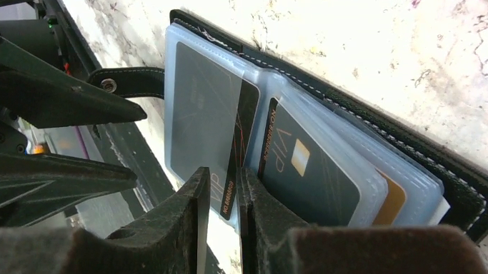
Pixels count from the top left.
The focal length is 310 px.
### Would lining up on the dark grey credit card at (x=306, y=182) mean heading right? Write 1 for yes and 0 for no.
1

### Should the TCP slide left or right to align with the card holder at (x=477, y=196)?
Right, no doubt.

